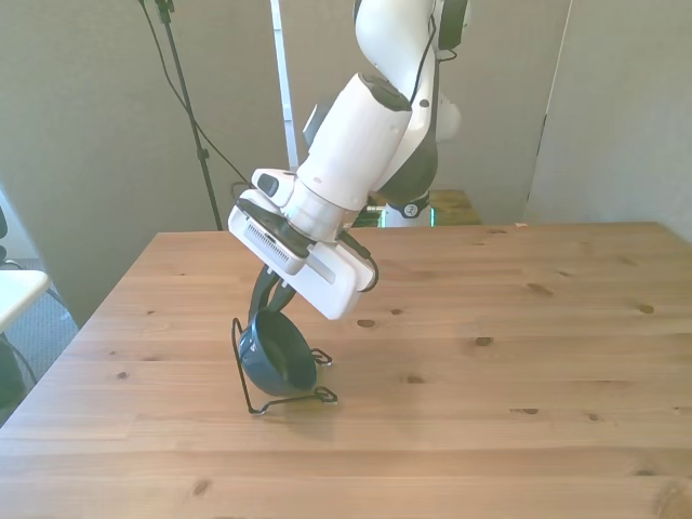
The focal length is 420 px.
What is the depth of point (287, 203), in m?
0.48
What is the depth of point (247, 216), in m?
0.54
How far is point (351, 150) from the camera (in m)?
0.43
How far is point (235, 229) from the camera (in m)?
0.55
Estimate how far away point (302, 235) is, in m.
0.49
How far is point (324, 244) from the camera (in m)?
0.49
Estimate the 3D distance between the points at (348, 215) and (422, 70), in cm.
27.6
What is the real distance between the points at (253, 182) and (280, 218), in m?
0.05
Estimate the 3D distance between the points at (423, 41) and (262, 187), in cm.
32.6
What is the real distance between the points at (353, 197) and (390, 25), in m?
0.30
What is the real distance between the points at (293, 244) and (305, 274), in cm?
3.9
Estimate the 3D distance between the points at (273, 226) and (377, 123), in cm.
18.4
